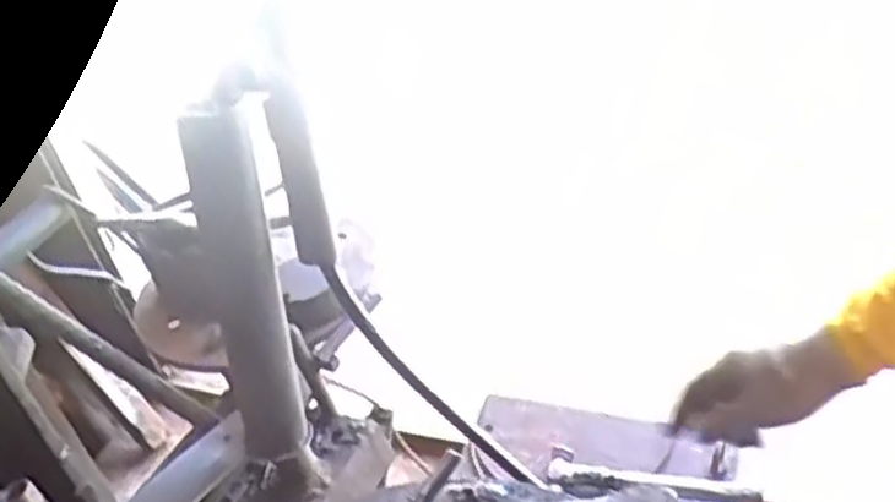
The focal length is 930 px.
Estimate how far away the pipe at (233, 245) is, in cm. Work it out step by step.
Edge pixels: (211, 93), (279, 458)
Actual span ≈ 27.6 cm
Apparent span = √((279 − 211)² + (458 − 93)²) = 371 px
Distance from the camera = focal length × actual span ÷ apparent span = 930 × 27.6 ÷ 371 = 69.2 cm
